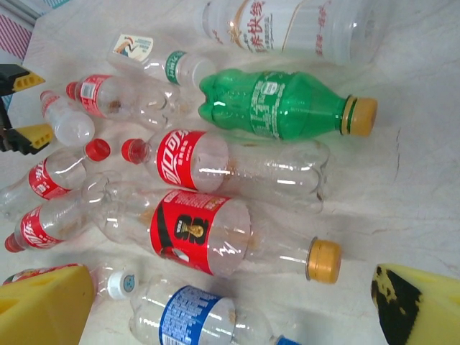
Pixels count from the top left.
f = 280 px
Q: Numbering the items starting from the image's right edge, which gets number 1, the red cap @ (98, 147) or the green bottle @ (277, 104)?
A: the green bottle
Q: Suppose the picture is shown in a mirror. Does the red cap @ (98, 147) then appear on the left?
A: no
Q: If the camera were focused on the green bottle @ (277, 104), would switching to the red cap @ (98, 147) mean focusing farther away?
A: yes
